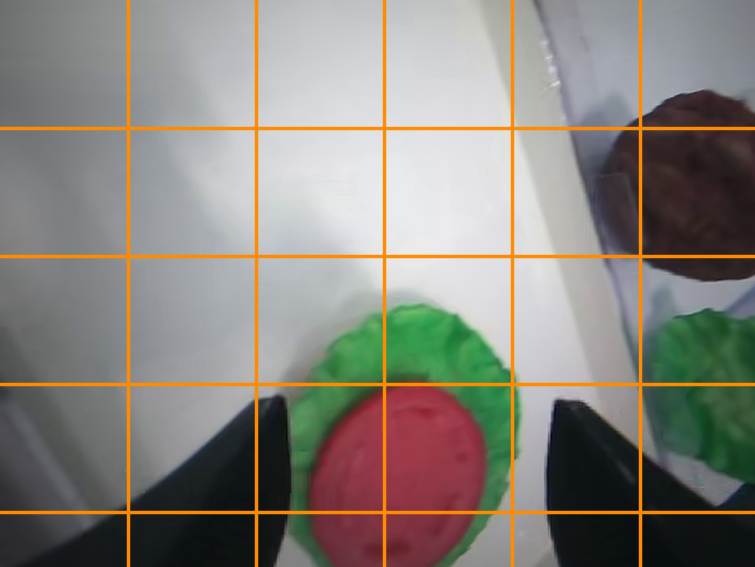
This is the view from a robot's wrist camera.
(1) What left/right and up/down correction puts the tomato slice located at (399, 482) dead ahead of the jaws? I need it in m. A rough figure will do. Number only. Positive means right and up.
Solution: [-0.01, -0.10]
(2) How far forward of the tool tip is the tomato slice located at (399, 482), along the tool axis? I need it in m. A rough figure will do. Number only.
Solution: 0.10
